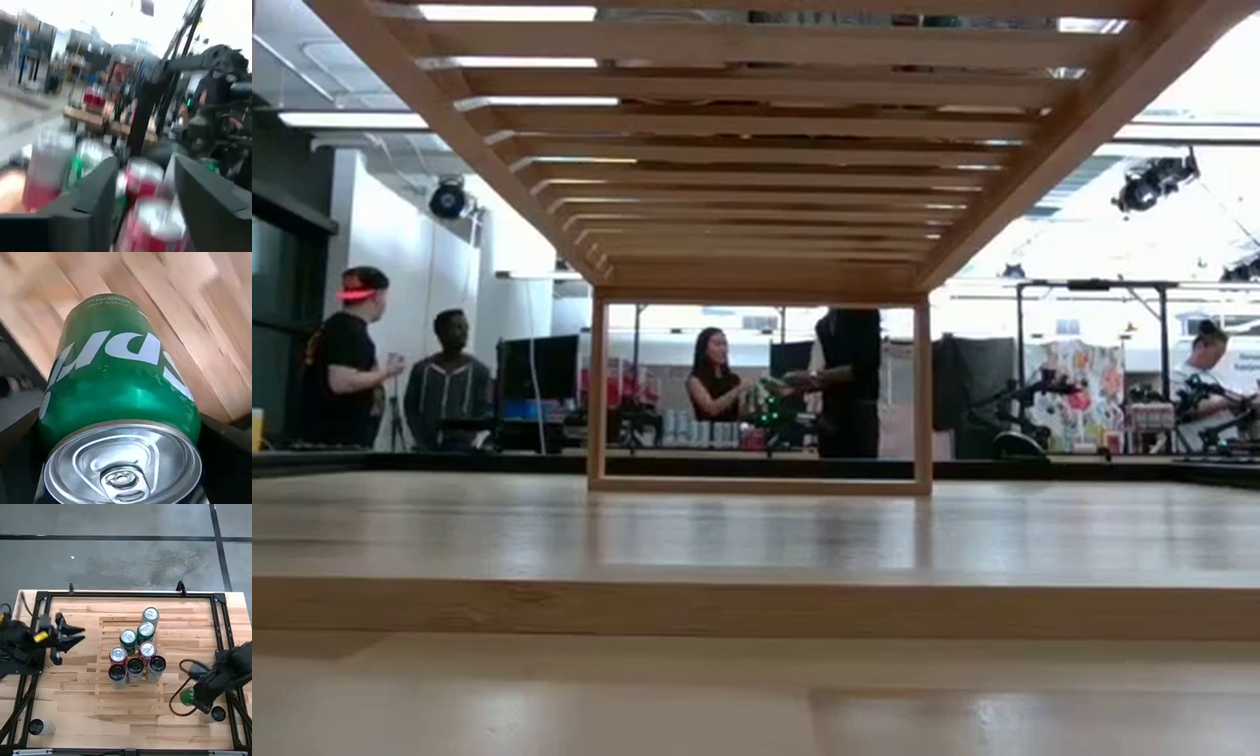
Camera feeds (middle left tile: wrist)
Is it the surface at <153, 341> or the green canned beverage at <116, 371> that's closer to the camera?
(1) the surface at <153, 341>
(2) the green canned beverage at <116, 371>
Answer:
2
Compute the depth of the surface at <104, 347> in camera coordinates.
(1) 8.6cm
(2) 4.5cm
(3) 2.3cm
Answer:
1
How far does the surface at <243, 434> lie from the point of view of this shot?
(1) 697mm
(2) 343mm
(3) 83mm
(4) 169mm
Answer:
3
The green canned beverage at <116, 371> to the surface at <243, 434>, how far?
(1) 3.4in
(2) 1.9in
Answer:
2
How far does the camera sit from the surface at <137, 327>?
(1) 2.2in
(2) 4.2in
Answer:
2
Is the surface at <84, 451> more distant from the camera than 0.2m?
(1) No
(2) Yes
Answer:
1
